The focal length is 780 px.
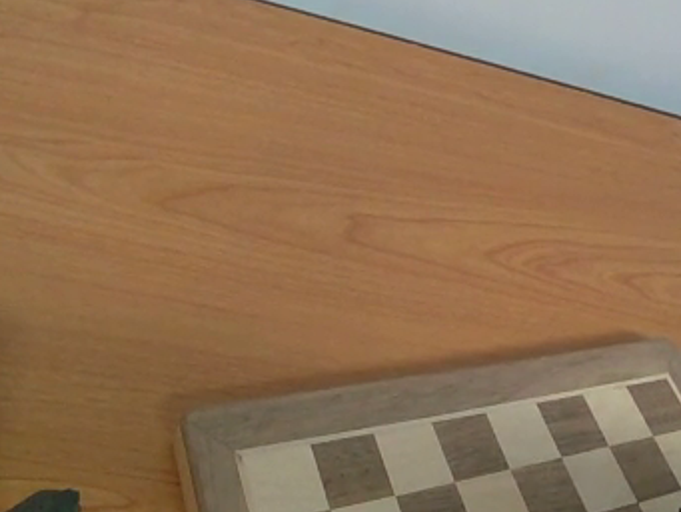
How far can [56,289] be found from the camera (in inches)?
14.80

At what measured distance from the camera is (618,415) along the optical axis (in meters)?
0.40

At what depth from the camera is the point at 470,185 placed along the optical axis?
1.682ft

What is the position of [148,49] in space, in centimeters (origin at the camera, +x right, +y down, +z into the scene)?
(-12.1, -13.0, 49.8)

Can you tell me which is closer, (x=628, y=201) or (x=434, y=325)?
(x=434, y=325)

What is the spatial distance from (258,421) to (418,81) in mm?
314

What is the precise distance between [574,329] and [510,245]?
2.60 inches

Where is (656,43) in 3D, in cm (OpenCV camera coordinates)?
(25.6, -17.3, 62.2)

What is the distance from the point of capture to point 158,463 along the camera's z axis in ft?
1.11

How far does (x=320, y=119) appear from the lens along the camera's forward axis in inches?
19.97

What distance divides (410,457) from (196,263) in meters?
0.15

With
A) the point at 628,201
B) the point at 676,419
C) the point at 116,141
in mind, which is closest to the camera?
the point at 676,419

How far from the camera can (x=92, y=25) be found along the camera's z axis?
19.58 inches

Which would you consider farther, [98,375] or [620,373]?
[620,373]

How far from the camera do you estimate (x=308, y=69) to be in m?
0.54

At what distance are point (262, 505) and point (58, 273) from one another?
6.05 inches

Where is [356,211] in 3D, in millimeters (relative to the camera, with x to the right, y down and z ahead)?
(10, -27, 467)

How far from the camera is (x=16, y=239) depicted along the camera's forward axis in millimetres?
387

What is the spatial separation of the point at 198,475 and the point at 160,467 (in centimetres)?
3.0

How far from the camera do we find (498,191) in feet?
1.70

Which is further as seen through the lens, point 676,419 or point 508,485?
point 676,419

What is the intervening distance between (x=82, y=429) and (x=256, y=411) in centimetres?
7.4

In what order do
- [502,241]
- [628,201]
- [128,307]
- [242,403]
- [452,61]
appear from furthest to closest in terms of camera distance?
[452,61] > [628,201] > [502,241] > [128,307] > [242,403]
